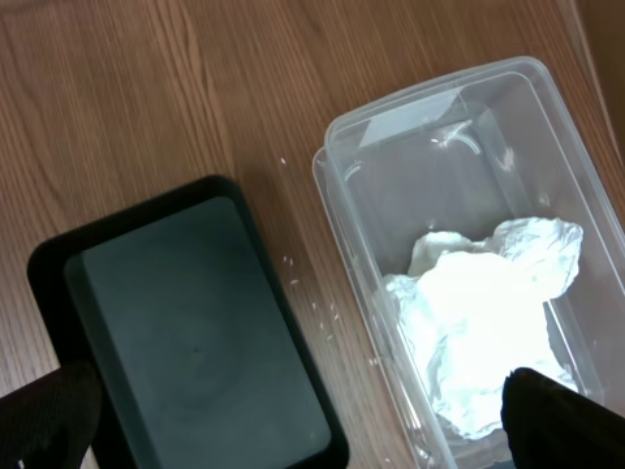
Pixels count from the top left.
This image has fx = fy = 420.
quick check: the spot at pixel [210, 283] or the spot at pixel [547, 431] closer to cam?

The spot at pixel [547, 431] is closer.

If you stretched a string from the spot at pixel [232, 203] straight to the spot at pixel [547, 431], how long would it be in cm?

It's about 34.7 centimeters.

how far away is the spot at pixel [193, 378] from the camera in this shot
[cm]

Maybe 37.6 centimeters.

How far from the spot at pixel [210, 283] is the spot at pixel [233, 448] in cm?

I'd say 14.8 centimeters.

